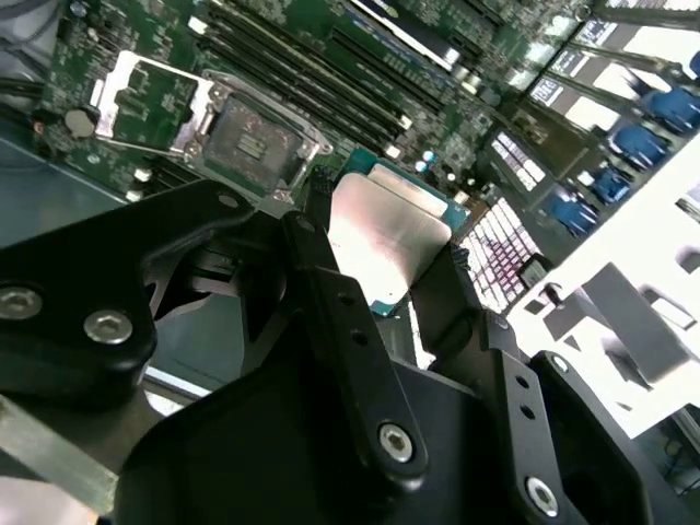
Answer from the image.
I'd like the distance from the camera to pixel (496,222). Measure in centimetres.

29.1 centimetres

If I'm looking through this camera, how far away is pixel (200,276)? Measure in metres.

0.101 metres

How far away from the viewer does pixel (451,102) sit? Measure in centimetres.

30.4 centimetres

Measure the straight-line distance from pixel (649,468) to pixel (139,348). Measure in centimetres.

9.6 centimetres

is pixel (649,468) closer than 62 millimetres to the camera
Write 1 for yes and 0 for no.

0

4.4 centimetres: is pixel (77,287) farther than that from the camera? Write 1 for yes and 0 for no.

1

